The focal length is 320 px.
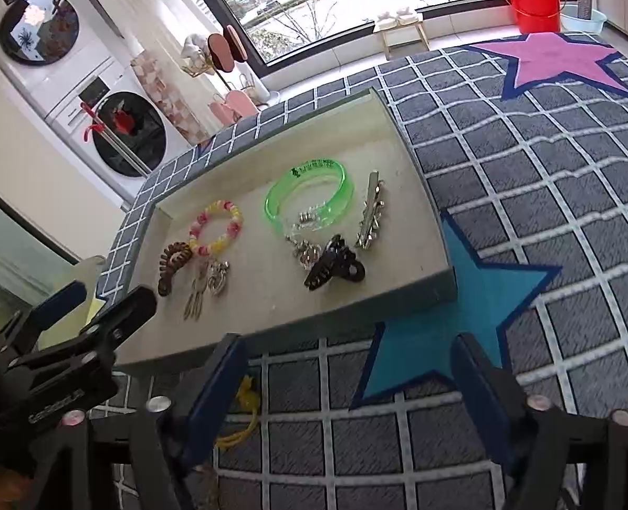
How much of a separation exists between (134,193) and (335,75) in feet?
4.249

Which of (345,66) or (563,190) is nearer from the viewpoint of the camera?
(563,190)

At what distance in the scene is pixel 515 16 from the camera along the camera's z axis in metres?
1.138

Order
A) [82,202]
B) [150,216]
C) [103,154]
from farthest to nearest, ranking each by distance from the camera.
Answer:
[103,154], [82,202], [150,216]

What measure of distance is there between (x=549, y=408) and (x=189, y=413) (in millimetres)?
94

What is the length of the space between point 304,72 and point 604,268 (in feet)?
6.805

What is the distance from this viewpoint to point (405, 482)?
12.8 centimetres

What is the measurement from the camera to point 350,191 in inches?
9.63

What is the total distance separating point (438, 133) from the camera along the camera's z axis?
249mm

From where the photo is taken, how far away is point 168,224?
376 millimetres

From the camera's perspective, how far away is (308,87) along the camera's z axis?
1.761 metres

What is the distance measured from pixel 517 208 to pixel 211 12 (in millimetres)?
2121

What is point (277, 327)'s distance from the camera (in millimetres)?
175

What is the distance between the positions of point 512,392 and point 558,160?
0.635 ft

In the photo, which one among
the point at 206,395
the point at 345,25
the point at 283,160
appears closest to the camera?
the point at 206,395

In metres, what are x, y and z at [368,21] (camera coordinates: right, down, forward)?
(0.291, -1.407, 1.553)

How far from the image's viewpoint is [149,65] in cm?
144.0

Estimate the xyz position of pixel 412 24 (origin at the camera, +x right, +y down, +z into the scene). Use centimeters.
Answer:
(49.0, -123.5, 134.4)

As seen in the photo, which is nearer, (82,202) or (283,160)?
(283,160)

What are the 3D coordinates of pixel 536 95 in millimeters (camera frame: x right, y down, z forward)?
(200, -149, 217)

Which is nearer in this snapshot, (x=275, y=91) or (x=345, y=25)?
(x=345, y=25)

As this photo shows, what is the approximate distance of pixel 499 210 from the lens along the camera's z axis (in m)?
0.184

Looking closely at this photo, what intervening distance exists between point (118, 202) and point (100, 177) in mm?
160
